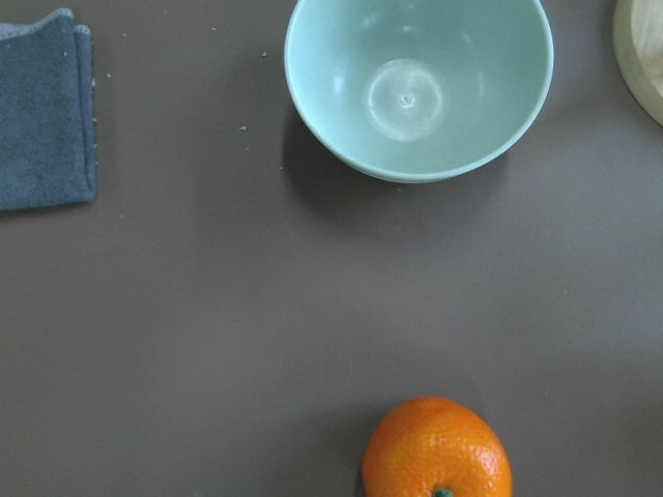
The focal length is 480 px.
Query: closer to camera: pixel (478, 467) or pixel (290, 478)?
Result: Pixel (478, 467).
Query: what depth is pixel (643, 84) at
Result: 28.6 cm.
Query: Give me the range from the camera to pixel (300, 236).
Result: 29.0 cm.
Query: how far between pixel (217, 281) and pixel (377, 88)
Result: 15.3 cm.
Query: Could you work out the distance between pixel (203, 389) and pixel (290, 478)?
Result: 7.1 cm.
Query: From the camera, how far is pixel (377, 88)?
Result: 29.5 cm.
